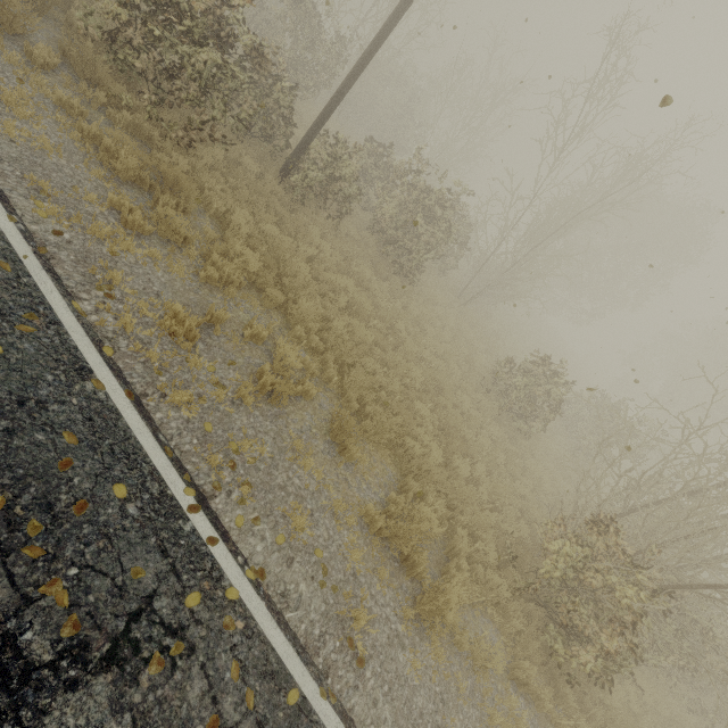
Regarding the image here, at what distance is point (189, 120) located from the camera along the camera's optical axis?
7691 mm

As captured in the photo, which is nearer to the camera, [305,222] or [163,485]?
[163,485]

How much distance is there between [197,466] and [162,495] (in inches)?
20.4

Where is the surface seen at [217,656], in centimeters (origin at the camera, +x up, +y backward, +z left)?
(-268, -333, 134)

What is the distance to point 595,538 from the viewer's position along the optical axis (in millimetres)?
6824

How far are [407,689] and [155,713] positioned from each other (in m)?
3.19

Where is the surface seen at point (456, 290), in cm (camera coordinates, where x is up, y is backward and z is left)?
(389, -1931, -492)

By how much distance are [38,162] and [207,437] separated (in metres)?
4.87

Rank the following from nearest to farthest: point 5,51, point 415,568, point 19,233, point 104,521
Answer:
point 104,521 < point 19,233 < point 415,568 < point 5,51

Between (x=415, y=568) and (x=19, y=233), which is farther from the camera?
(x=415, y=568)

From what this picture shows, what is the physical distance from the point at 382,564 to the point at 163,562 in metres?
3.25

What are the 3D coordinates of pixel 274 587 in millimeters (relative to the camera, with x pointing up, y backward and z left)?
(-2571, -4188, 1027)

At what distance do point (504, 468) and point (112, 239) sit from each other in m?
10.7

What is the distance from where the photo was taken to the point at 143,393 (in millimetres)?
4434

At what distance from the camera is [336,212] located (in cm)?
1258

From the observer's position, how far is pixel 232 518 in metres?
4.32

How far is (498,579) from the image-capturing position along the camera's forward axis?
6.60 meters

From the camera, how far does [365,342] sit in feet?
30.1

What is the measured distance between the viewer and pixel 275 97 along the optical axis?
33.6 feet

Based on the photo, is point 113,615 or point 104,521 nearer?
point 113,615

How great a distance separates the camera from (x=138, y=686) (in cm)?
285

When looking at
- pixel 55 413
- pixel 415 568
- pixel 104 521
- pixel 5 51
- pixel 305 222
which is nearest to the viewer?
pixel 104 521
